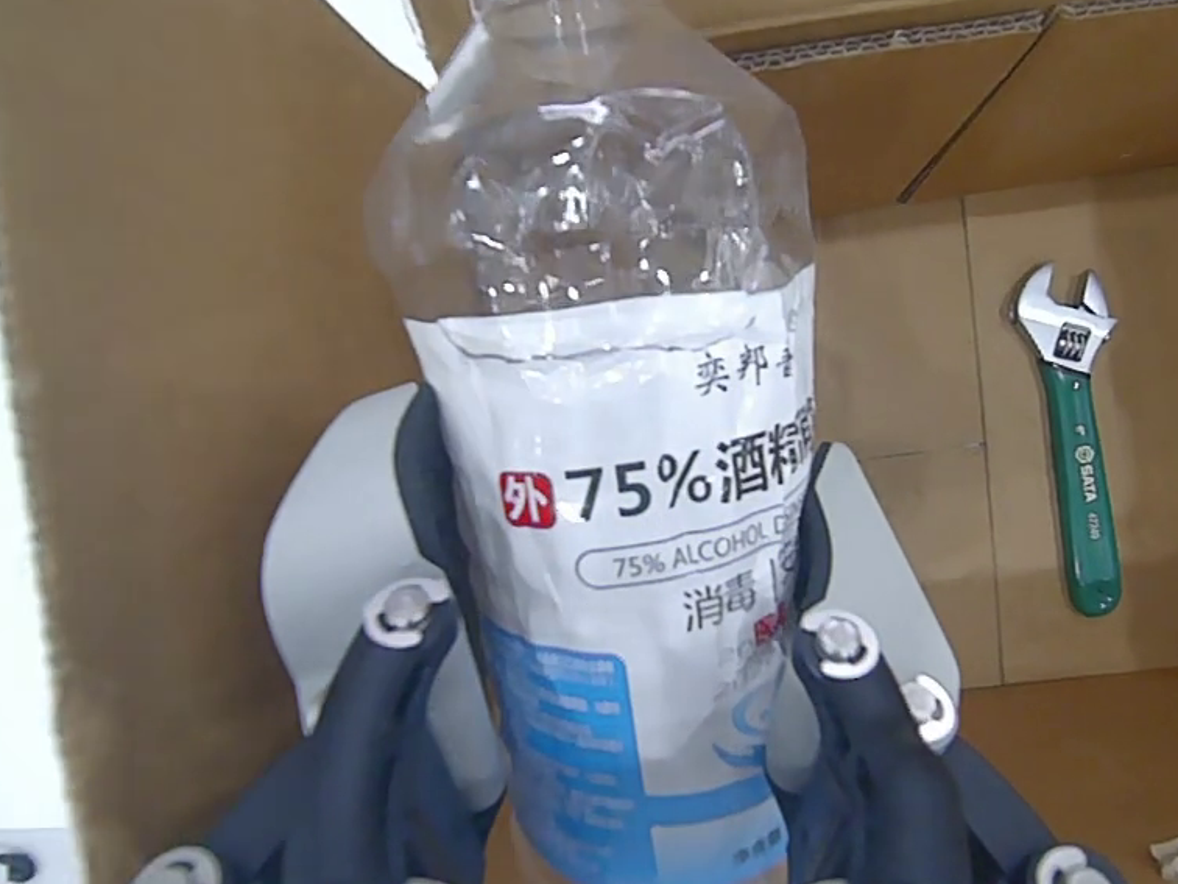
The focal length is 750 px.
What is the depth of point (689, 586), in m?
0.103
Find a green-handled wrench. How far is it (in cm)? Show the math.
Position in the image: (1075, 448)
Edge pixels: (1051, 265), (1121, 600)
Span in the image = √((1121 - 1051)² + (600 - 265)²) = 342 px
Real span ≈ 15.1 cm
Depth = focal length · real span / span in the image = 750 · 15.1 / 342 = 33.1 cm
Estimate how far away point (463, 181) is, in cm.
8.9
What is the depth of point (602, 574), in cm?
10.1
